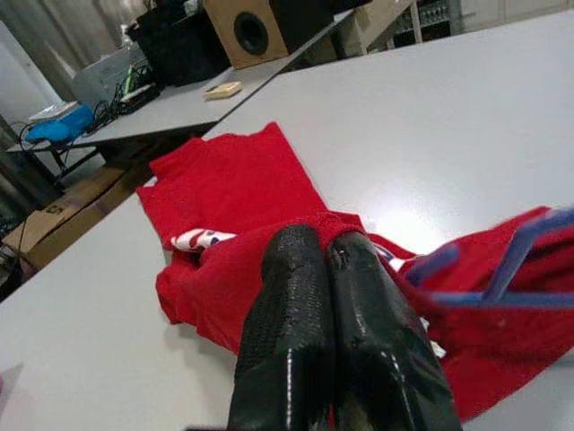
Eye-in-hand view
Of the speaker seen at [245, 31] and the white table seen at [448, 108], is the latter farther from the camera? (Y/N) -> N
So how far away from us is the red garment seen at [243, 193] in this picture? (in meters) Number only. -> 0.419
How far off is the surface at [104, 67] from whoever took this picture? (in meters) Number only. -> 1.213
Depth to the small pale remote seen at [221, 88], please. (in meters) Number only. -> 0.836
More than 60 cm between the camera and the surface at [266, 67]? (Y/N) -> Y
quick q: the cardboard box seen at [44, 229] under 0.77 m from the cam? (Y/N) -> N
